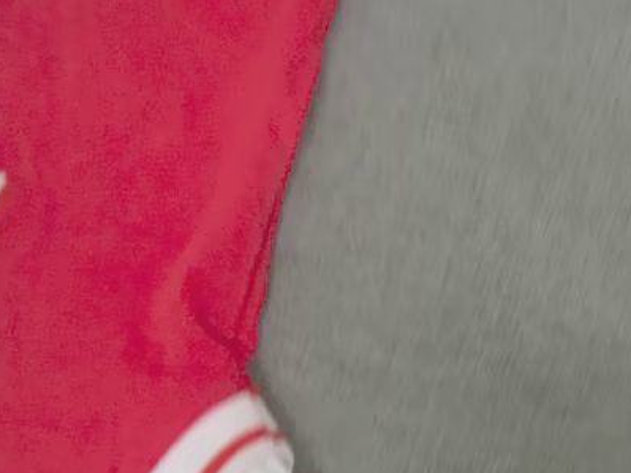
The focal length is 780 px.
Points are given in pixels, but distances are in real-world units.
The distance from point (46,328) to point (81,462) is 37 mm.
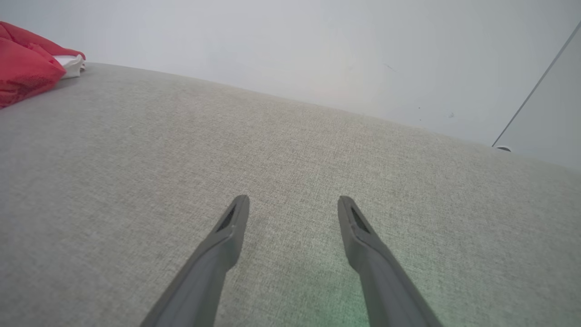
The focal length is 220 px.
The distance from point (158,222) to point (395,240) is 139 mm.
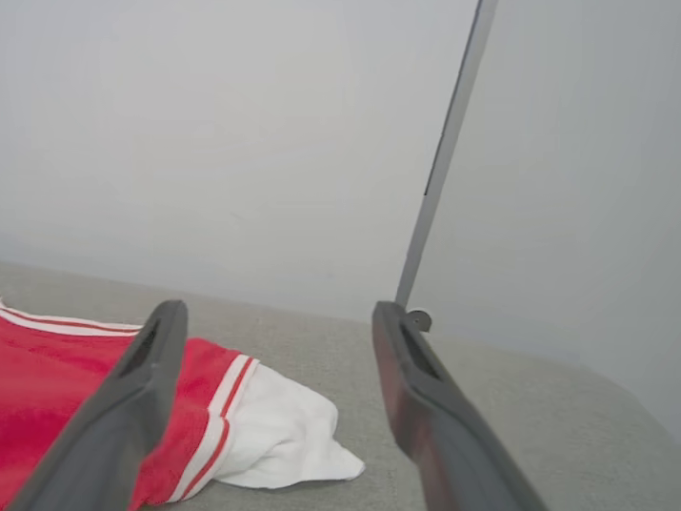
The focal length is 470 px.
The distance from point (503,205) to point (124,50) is 532 mm.
